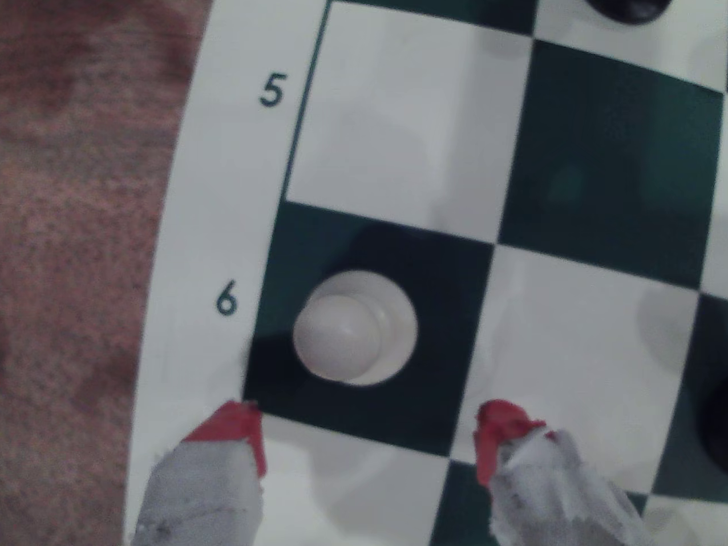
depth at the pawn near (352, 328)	0.100 m
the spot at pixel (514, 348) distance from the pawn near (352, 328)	0.030 m
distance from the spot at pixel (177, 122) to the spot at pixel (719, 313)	0.103 m
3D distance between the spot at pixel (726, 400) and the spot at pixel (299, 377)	0.073 m
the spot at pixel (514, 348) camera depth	0.114 m
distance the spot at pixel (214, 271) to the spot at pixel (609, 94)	0.075 m
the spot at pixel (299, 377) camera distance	0.118 m
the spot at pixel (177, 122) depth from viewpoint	0.122 m
